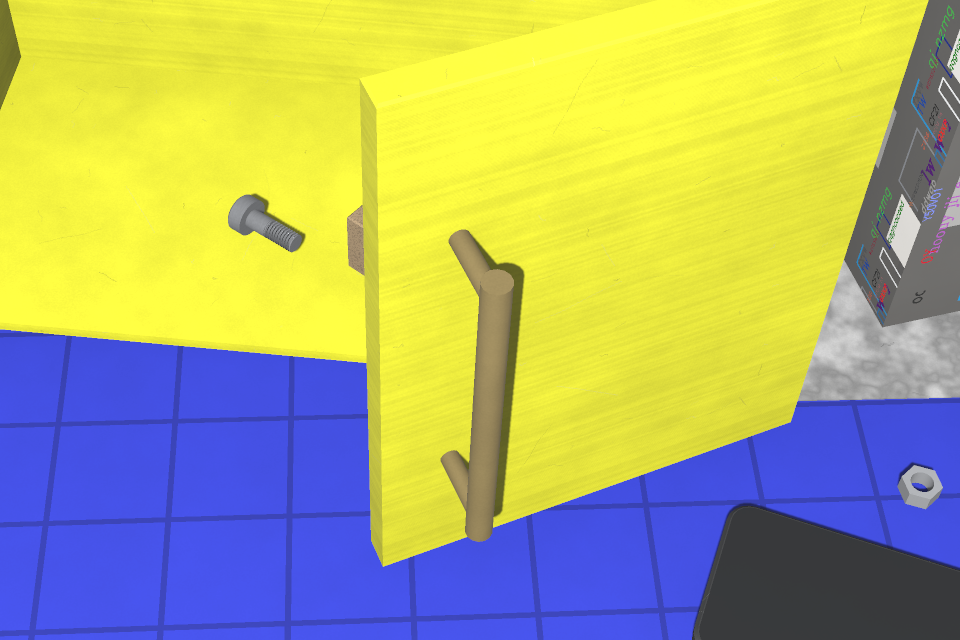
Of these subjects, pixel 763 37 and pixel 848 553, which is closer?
pixel 763 37

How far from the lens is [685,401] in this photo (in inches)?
27.07

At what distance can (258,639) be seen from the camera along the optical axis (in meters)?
0.667

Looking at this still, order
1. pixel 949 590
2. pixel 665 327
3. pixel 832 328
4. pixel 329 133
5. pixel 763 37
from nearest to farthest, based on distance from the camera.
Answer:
pixel 763 37
pixel 665 327
pixel 949 590
pixel 832 328
pixel 329 133

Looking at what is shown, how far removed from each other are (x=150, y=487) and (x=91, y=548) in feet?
0.124

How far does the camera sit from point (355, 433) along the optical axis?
734 millimetres

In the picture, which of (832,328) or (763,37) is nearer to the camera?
(763,37)

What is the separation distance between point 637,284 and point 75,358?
0.291 meters

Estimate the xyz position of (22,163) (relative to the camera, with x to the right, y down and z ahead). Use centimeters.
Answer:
(-23.3, -8.0, 82.3)

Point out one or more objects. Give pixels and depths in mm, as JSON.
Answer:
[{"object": "bolt", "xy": [257, 221], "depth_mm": 786}]

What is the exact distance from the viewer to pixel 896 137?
73.2cm

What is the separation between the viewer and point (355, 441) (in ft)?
2.398

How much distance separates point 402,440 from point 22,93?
358 mm

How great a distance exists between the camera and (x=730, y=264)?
62.2 cm

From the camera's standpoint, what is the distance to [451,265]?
0.550 metres

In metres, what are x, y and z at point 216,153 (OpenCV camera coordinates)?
(-0.136, -0.086, 0.833)

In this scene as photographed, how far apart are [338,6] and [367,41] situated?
26mm

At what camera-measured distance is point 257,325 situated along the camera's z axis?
76.3 centimetres
